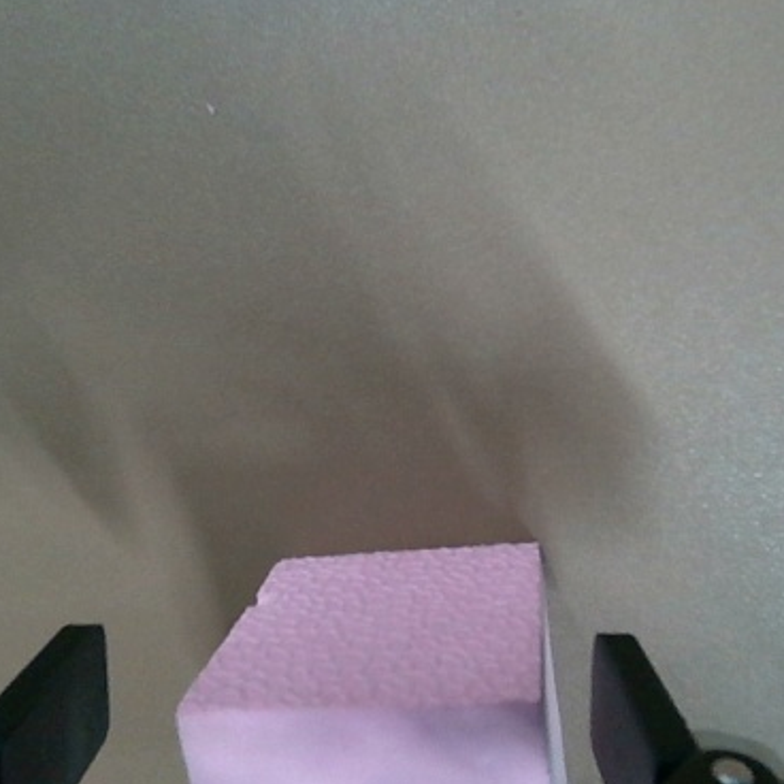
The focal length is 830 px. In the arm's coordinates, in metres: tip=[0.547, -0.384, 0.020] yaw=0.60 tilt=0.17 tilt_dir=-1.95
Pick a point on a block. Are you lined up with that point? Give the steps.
Block: at (378, 716)
Going straight down, the gripper lands at: (351, 675)
Error right in the image ~ 0.012 m
Error up in the image ~ 0.014 m, ignoring height (the point only appears below the landing spot because of the viewpoint)
Image right, in the arm's axes = (cos(yaw), sin(yaw)) = (cos(0.60), sin(0.60)) = (0.825, 0.565)
Image up, in the arm's axes = (-sin(yaw), cos(yaw)) = (-0.565, 0.825)
Move = error right * image right + error up * image up = 0.012 * (0.825, 0.565) + 0.014 * (-0.565, 0.825) = (0.002, 0.018) m
New position = tip + move = (0.547, -0.384) + (0.002, 0.018) = (0.549, -0.366) m
Distance to move = sqrt(0.002**2 + 0.018**2) = 0.018 m
Lined up (within 0.02 m)? 0.018 < 0.02, so yes
